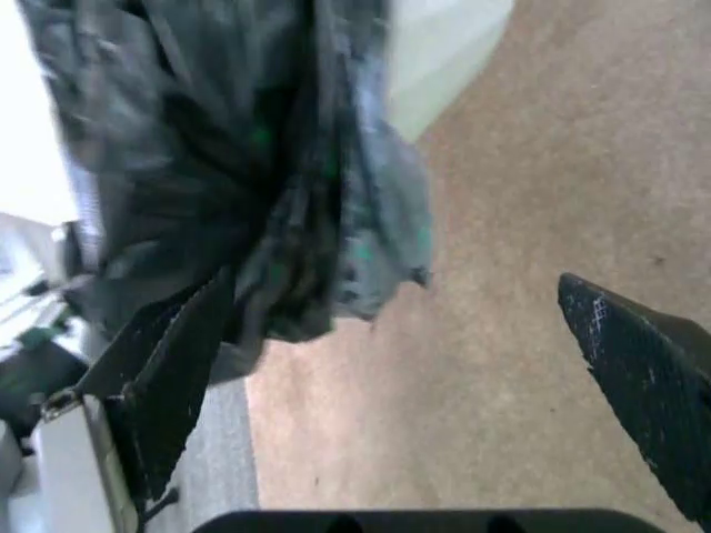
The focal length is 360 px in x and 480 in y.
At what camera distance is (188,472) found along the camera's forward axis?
0.92 m

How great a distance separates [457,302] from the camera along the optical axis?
516 millimetres

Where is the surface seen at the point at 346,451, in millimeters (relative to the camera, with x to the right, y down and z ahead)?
(-9, 234, 611)

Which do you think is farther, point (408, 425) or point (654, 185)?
point (408, 425)

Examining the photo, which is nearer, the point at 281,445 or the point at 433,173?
the point at 433,173

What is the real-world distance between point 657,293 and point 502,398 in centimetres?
18.3

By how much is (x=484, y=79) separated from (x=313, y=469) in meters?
0.57

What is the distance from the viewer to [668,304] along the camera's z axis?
14.24 inches

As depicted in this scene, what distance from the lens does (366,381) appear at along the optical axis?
609 mm

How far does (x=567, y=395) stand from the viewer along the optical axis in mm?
403

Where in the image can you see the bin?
(439,56)

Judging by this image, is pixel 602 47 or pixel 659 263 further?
pixel 602 47

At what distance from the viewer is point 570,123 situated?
45.2 centimetres

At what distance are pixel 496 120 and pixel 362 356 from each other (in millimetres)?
351

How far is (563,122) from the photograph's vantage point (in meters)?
0.46

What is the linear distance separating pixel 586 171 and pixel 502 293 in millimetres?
148

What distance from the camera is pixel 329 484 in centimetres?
62.0

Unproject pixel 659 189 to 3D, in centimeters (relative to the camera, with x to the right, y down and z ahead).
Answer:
(33.2, -6.3, 38.2)

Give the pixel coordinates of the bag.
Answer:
(244, 177)
